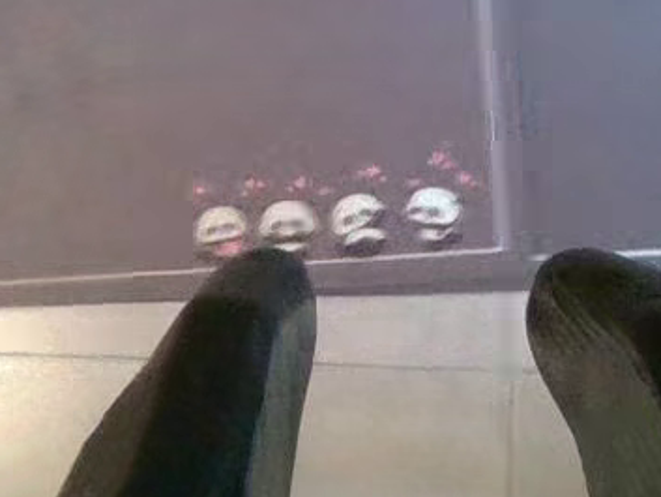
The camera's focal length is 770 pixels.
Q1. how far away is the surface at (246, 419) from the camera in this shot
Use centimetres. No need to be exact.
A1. Approx. 6 cm.

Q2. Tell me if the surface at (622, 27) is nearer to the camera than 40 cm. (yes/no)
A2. No.

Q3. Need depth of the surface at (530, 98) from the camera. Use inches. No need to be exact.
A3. Approx. 23 in.

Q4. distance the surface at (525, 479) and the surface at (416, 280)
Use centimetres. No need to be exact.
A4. Approx. 18 cm.

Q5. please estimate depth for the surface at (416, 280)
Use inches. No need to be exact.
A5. Approx. 25 in.

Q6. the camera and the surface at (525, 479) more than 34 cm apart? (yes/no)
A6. Yes.

